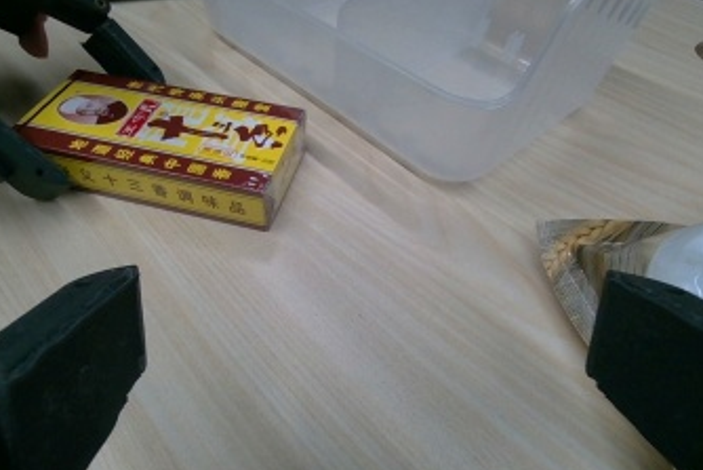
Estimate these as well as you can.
Which lies at the greater depth: the container at x=451, y=72 or the box at x=173, y=146?
the container
What is the longest measurement of the box at x=173, y=146?
0.122 m
How far is the box at x=173, y=146 from the yellow label at x=203, y=199?
0.027 m
